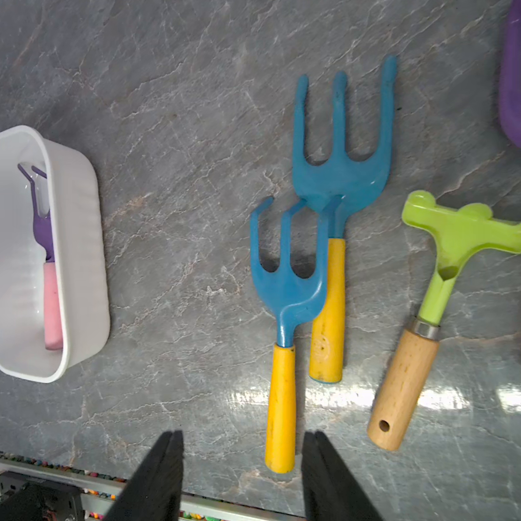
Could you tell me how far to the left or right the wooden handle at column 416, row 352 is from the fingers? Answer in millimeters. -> For the wooden handle at column 416, row 352: 116 mm right.
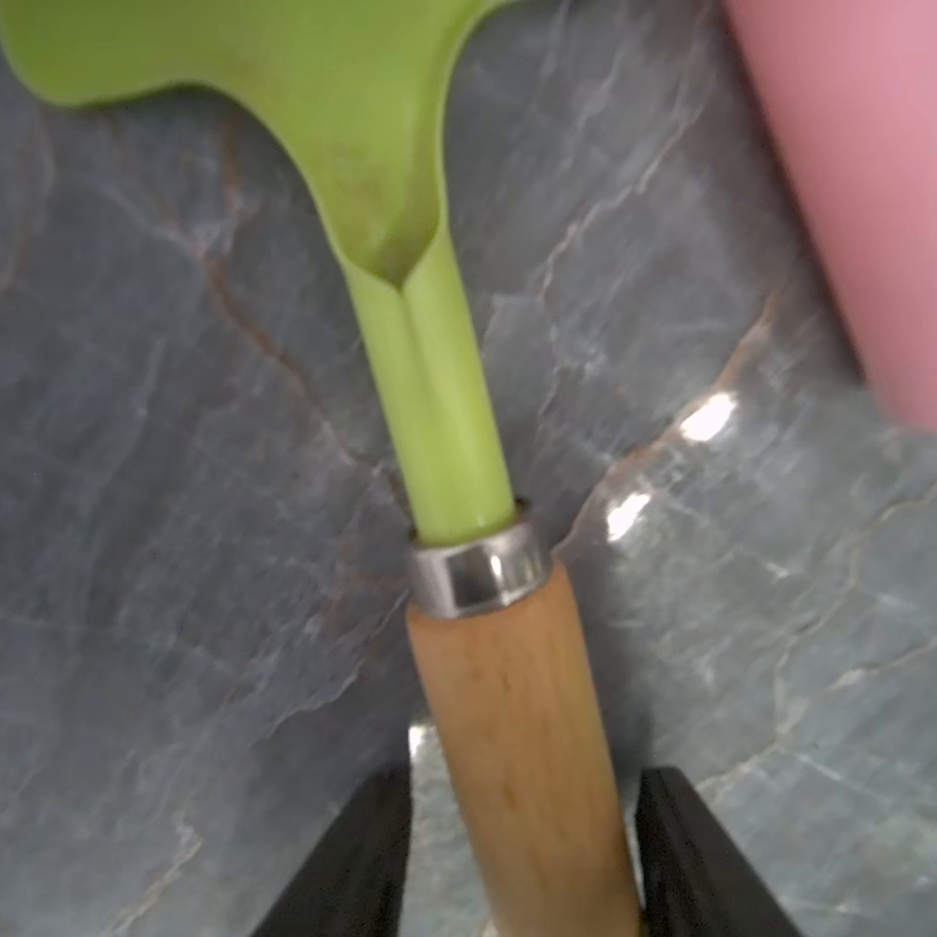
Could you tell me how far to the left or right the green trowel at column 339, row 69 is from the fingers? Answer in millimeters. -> For the green trowel at column 339, row 69: 20 mm left.
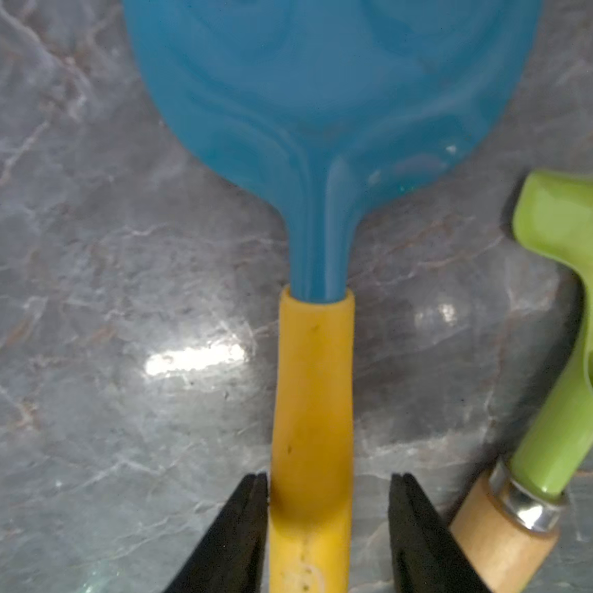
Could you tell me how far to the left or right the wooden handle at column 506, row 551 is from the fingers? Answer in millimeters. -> For the wooden handle at column 506, row 551: 50 mm right.
